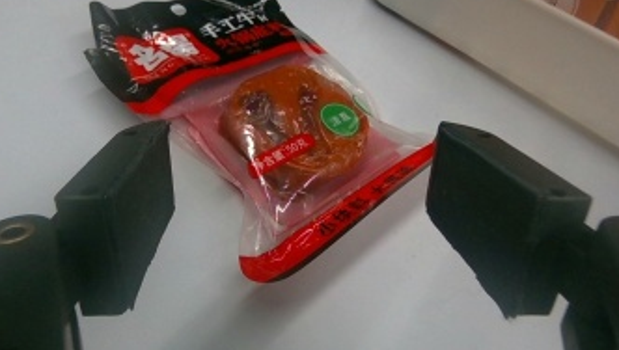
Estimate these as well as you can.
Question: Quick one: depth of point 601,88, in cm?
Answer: 21.8

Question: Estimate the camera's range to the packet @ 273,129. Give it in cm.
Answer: 15.7

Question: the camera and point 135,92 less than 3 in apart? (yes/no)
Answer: no

